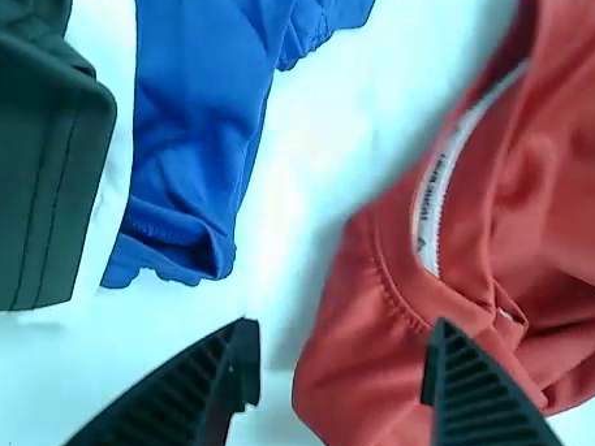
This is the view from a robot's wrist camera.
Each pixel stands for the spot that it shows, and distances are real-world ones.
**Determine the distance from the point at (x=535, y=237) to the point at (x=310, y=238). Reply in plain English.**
Just about 8.8 centimeters.

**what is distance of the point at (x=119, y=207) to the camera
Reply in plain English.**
20.3 centimeters.

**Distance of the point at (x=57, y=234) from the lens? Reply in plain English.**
The depth is 17.9 centimeters.

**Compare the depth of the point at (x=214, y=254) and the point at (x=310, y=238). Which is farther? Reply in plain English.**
The point at (x=310, y=238) is further away.

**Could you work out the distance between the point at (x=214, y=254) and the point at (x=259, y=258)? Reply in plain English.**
4.6 centimeters or so.

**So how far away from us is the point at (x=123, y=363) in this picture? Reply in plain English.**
The depth is 26.4 centimeters.

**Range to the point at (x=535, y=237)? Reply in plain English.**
It's about 22.7 centimeters away.

